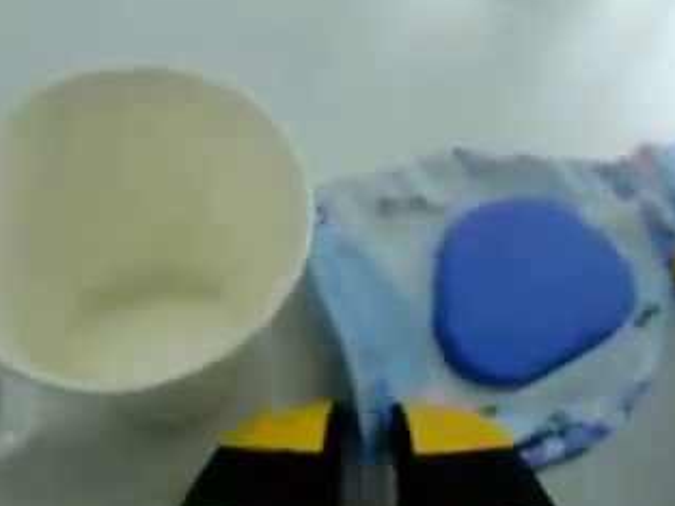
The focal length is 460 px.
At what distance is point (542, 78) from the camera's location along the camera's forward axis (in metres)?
0.289

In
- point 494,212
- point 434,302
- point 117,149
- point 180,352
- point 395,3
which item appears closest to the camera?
point 117,149

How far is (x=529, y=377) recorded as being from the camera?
14.7 centimetres

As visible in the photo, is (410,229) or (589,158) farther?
(589,158)

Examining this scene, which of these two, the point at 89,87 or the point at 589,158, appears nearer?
the point at 89,87

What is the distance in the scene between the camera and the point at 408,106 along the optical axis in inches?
9.09

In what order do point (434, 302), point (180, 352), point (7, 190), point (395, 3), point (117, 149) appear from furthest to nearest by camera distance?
point (395, 3) → point (434, 302) → point (180, 352) → point (117, 149) → point (7, 190)

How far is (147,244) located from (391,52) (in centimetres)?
19.7

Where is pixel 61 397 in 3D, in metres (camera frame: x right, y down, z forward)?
(-0.086, 0.047, 0.119)

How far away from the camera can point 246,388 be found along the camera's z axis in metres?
0.137

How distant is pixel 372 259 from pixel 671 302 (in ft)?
0.515

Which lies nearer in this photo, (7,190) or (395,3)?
(7,190)

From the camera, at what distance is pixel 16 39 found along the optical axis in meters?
0.194

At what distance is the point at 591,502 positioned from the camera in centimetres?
13.4

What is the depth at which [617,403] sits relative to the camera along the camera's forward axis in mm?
150

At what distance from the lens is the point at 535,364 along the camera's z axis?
0.149 meters

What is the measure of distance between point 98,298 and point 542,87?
0.970ft

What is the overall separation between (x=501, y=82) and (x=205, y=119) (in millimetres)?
234

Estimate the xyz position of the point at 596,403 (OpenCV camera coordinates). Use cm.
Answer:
(9.8, 6.0, 14.9)

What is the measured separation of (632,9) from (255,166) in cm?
72.2

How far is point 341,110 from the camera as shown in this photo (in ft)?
0.709

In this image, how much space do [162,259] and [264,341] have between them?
4.2 cm

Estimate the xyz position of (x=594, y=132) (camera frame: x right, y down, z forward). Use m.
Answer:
(0.174, -0.079, 0.268)
